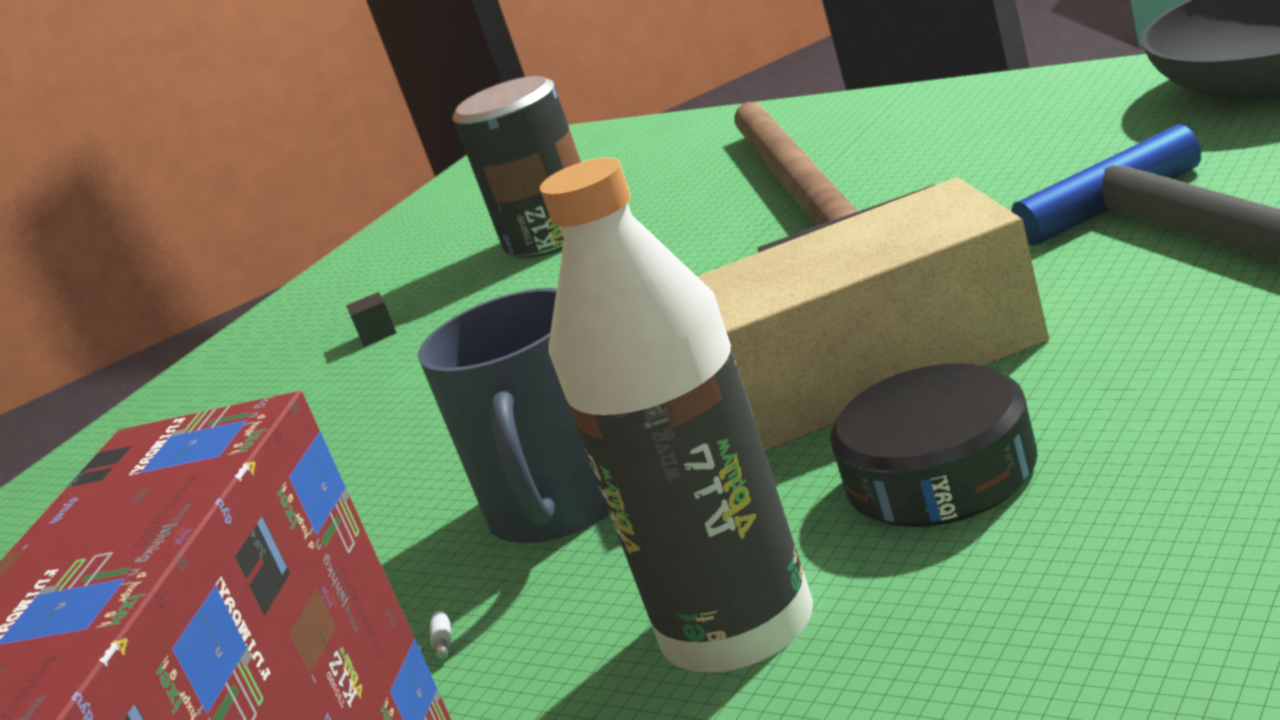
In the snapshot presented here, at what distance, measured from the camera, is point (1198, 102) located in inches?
38.87

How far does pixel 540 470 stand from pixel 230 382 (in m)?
0.417

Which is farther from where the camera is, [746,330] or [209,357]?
[209,357]

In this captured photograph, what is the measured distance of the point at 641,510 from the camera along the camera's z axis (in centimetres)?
59.3

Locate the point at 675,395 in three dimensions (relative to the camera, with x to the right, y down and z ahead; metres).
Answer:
(0.013, 0.013, 0.571)

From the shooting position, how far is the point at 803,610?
2.064 ft

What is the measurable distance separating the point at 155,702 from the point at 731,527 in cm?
26.8

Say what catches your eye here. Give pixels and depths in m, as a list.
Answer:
- hammer (1153, 198): 0.834 m

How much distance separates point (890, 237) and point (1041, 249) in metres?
0.135

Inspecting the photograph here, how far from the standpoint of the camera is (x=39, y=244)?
137.37 inches

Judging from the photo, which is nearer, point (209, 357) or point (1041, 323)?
point (1041, 323)

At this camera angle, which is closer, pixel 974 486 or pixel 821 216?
pixel 974 486

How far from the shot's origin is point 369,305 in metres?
1.058

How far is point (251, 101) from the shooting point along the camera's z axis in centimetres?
360.3

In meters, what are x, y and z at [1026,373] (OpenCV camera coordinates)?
(0.184, 0.006, 0.754)

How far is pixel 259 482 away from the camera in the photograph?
1.429 feet

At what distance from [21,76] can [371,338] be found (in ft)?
8.710

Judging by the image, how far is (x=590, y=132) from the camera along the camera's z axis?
1.351 metres
